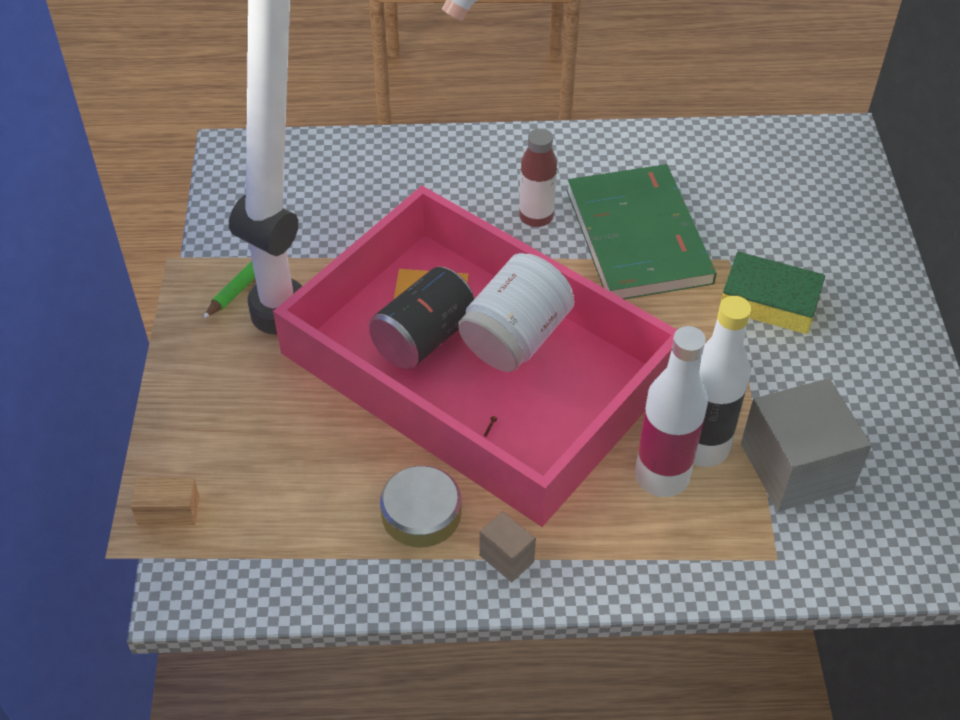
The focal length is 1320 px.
**Question:** Give the depth of the book at (x=640, y=232) relative to the camera. (Unit: metres) Digits only.
**Answer:** 1.63

**Question:** Could you tell me how far apart the jar at (x=516, y=312) and the book at (x=640, y=232) really are in metres? Digits only.
**Answer:** 0.30

**Question:** Would you say the bottle at (x=538, y=179) sits under 2.7 m away from the camera? Answer yes or no.
**Answer:** Yes

**Question:** Estimate the true distance between the bottle at (x=538, y=179) and the marker at (x=231, y=290). (Unit: metres) Digits only.
**Answer:** 0.39

